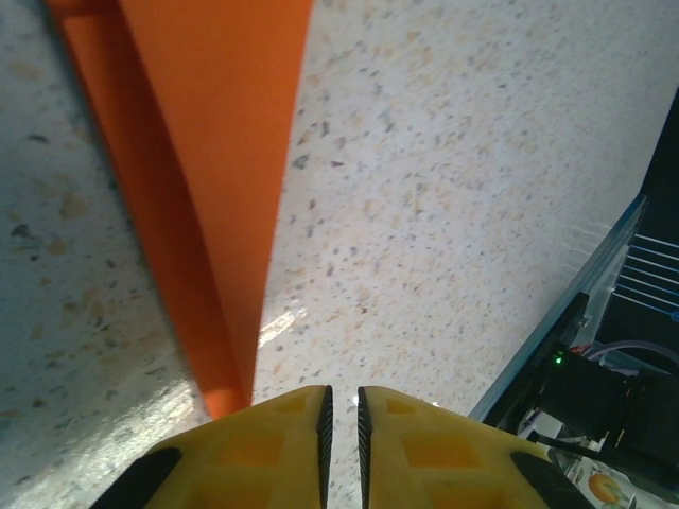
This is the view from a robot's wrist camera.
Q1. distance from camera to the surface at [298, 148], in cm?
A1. 9.4 cm.

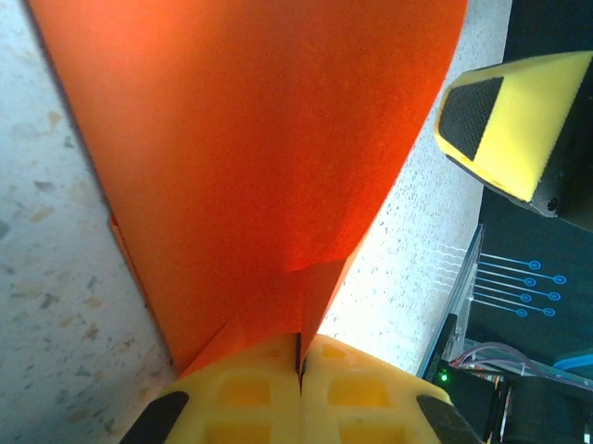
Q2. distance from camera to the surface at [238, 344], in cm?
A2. 8.9 cm.

